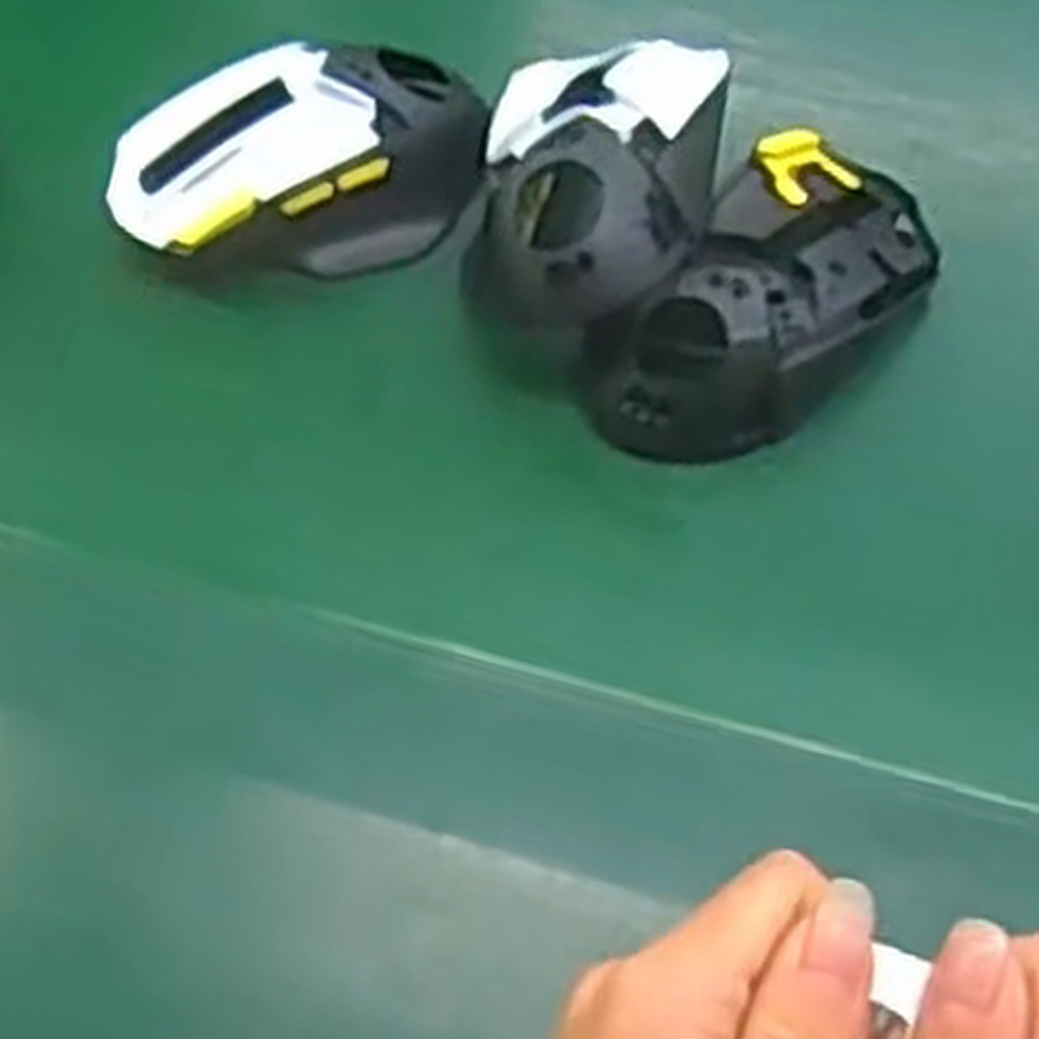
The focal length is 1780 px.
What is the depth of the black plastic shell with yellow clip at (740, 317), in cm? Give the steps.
Edge pixels: (880, 170), (648, 461)
Physical size ≈ 10.8 cm
Size in the image = √((880 - 648)² + (461 - 170)²) = 372 px
Depth = focal length · physical size / size in the image = 1780 · 10.8 / 372 = 51.7 cm
